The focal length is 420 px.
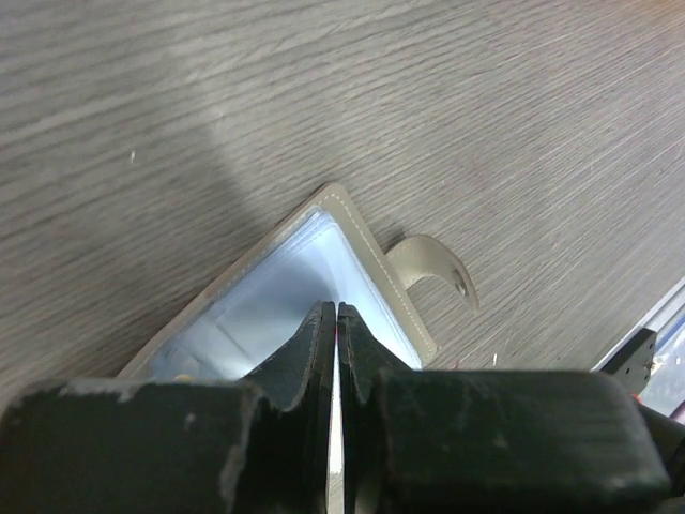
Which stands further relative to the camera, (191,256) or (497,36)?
(497,36)

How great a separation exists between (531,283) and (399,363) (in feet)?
0.597

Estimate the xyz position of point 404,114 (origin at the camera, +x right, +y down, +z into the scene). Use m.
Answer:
(0.023, -0.054, 0.157)

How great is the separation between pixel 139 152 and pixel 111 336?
0.175ft

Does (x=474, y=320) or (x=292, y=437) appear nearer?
(x=292, y=437)

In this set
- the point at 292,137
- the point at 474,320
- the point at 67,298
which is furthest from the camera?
the point at 474,320

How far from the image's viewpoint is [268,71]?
12.5 centimetres

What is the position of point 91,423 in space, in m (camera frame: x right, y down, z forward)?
(-0.019, 0.012, 0.032)

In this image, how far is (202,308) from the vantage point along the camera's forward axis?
134 millimetres

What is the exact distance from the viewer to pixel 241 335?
0.477 ft

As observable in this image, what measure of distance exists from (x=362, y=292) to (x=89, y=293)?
9.4cm

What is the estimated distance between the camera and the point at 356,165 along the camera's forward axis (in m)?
0.152

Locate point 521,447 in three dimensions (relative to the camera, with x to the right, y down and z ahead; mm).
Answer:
(13, 14, 31)

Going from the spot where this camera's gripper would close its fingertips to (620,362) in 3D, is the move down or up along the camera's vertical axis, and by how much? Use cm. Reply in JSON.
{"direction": "down", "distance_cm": 6.9}

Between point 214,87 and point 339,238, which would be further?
point 339,238

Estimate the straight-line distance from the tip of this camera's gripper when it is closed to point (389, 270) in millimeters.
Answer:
34

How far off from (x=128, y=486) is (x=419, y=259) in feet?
0.517

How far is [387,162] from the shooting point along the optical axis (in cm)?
15.9

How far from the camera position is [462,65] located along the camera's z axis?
166 millimetres

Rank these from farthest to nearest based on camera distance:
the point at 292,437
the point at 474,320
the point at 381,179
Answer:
1. the point at 474,320
2. the point at 381,179
3. the point at 292,437

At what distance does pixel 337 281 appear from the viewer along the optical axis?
159 mm

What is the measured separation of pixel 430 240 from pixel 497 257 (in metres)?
0.056

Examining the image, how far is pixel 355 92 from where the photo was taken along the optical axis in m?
0.143

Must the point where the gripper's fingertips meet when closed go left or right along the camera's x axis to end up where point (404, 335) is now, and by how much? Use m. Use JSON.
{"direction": "right", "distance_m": 0.030}

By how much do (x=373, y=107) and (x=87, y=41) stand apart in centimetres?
8.7

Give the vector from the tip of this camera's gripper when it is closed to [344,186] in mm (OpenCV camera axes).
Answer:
(4, -44, 2)

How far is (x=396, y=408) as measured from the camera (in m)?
0.036
